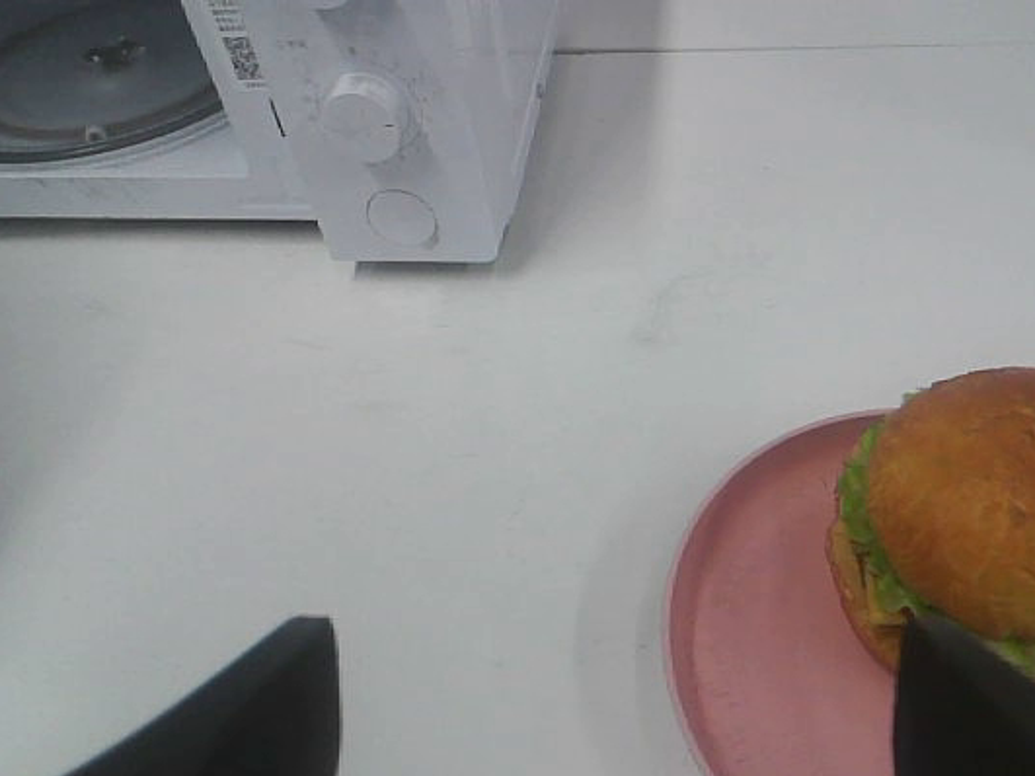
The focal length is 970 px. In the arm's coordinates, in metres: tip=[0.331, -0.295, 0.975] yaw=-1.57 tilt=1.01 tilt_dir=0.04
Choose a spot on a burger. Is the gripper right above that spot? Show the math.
Burger: pixel (1014, 519)
Where the gripper would land: below the picture
Error right in the picture ≈ 0.116 m
Error up in the picture ≈ 0.111 m
Picture right, in the arm's axes = (cos(yaw), sin(yaw)) = (cos(-1.57), sin(-1.57)) = (0.001, -1.000)
Picture up, in the arm's axes = (-sin(yaw), cos(yaw)) = (1.000, 0.001)
Move = error right × picture right + error up × picture up = 0.116 × (0.001, -1.000) + 0.111 × (1.000, 0.001) = (0.111, -0.116) m
Target = tip + move = (0.331, -0.295) + (0.111, -0.116) = (0.442, -0.411) m
Length of the move = √(0.111² + (-0.116)²) = 0.161 m
Lined up (within 0.02 m)? 0.161 ≥ 0.02, so no
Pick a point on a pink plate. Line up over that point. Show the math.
Pink plate: pixel (766, 644)
Where the gripper would land: below the picture
Error right in the picture ≈ 0.048 m
Error up in the picture ≈ 0.115 m
Picture right, in the arm's axes = (cos(yaw), sin(yaw)) = (cos(-1.57), sin(-1.57)) = (0.001, -1.000)
Picture up, in the arm's axes = (-sin(yaw), cos(yaw)) = (1.000, 0.001)
Move = error right × picture right + error up × picture up = 0.048 × (0.001, -1.000) + 0.115 × (1.000, 0.001) = (0.115, -0.048) m
Target = tip + move = (0.331, -0.295) + (0.115, -0.048) = (0.446, -0.343) m
Length of the move = √(0.115² + (-0.048)²) = 0.125 m
Lined up to begin with (within 0.02 m)? 0.125 ≥ 0.02, so no
